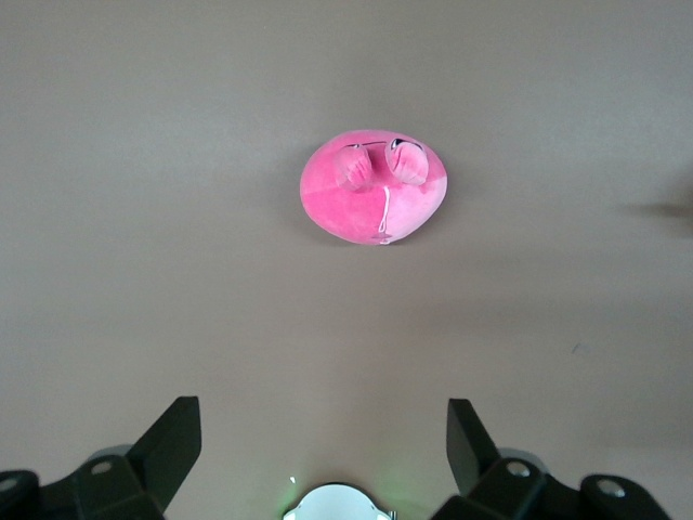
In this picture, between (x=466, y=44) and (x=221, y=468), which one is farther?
(x=221, y=468)

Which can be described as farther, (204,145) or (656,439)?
(656,439)

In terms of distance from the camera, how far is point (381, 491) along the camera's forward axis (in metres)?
0.719

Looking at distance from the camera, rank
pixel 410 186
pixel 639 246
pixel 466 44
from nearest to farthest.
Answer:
pixel 410 186 < pixel 466 44 < pixel 639 246

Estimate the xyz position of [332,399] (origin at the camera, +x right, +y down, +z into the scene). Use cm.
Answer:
(-2.8, 22.2, 69.3)

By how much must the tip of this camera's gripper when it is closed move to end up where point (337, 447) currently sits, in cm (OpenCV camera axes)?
(-1.1, 24.8, 54.4)

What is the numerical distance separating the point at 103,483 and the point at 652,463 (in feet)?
2.823

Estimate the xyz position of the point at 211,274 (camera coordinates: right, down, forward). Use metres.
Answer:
(-0.219, 0.016, 0.663)

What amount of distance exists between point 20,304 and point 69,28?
1.438 feet

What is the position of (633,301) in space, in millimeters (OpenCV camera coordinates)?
(441, 58, 646)

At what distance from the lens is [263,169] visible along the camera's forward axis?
24.90 inches

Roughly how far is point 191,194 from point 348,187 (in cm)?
29.6

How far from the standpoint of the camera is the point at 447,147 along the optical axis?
618 mm

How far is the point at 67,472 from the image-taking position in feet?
2.410

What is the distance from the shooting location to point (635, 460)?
692mm

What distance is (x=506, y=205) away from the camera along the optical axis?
0.629m

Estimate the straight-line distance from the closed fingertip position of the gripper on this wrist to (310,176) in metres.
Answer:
0.412

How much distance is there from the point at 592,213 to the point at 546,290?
0.437 ft

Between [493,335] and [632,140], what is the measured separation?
351 millimetres

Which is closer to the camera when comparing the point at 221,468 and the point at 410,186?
the point at 410,186

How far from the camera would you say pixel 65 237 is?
0.661m

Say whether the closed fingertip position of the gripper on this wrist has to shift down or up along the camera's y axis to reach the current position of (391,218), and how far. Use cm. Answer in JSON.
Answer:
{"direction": "up", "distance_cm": 11.9}

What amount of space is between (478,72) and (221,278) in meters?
0.493

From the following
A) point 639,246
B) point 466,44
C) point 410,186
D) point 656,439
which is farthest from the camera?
point 656,439

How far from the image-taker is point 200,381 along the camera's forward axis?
0.696m

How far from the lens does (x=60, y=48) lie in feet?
2.006

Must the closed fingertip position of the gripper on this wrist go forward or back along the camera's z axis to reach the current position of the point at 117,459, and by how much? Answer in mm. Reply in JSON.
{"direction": "back", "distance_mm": 55}
